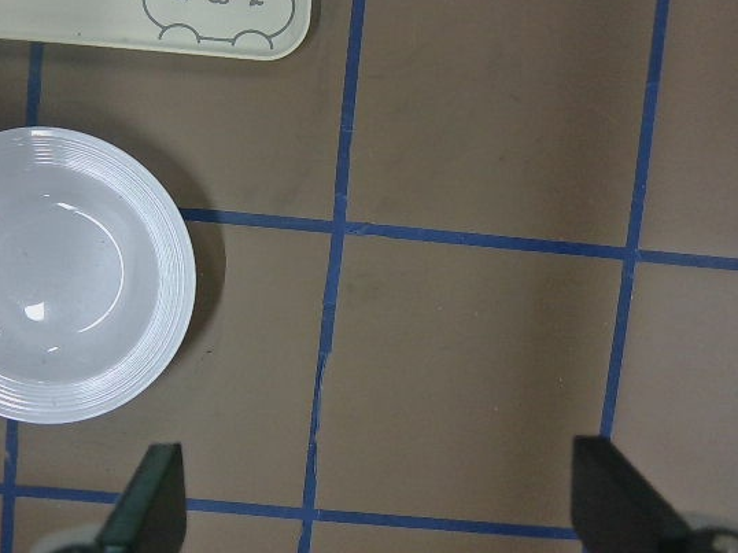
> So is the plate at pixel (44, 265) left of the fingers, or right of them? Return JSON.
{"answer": "left"}
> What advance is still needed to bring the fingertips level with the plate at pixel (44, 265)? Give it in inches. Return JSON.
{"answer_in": 13.4}
